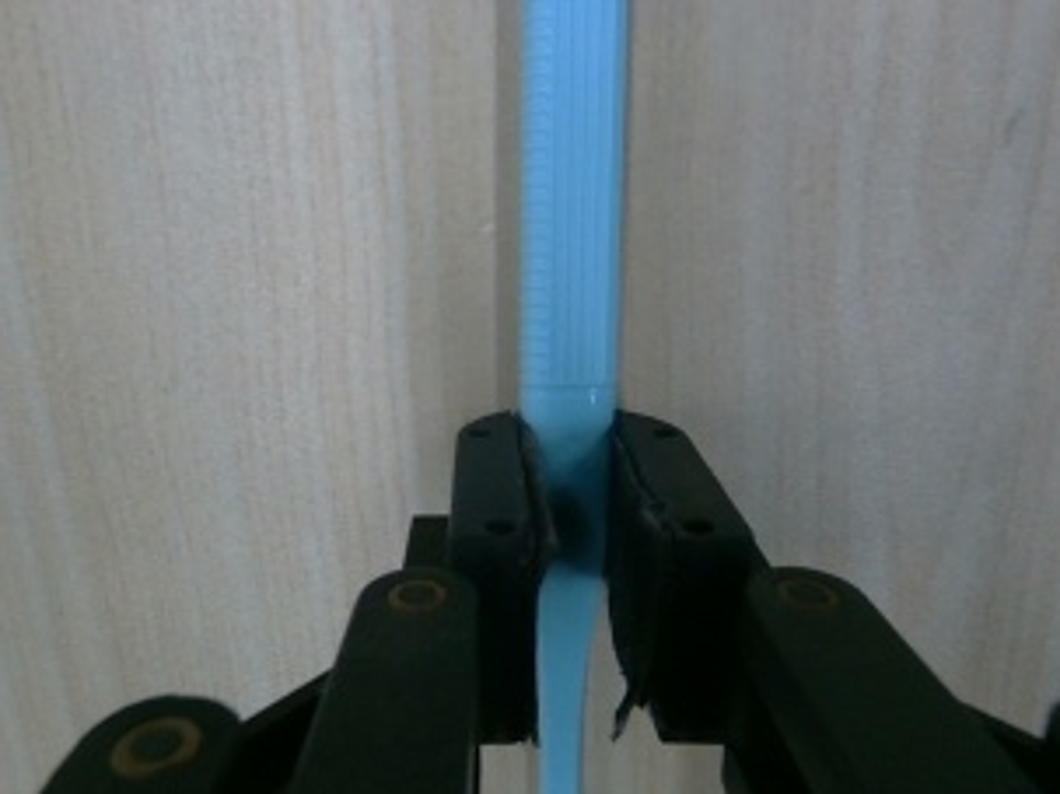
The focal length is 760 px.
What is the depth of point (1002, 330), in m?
0.11
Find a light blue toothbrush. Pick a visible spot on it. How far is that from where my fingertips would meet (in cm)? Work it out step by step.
Where the fingertips would meet: pixel (568, 470), depth ≈ 11.4 cm
Light blue toothbrush: pixel (571, 225), depth ≈ 8.6 cm
Ahead = object depth − fingertip depth = 8.6 − 11.4 = -2.8 cm
Right of the fingertips ≈ -0.2 cm
Down from the fingertips ≈ -2.9 cm
Distance = √(ahead² + right² + down²) = √((-2.8)² + (-0.2)² + (-2.9)²) = 4.0 cm
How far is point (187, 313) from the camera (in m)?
0.10
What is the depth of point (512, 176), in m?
0.10
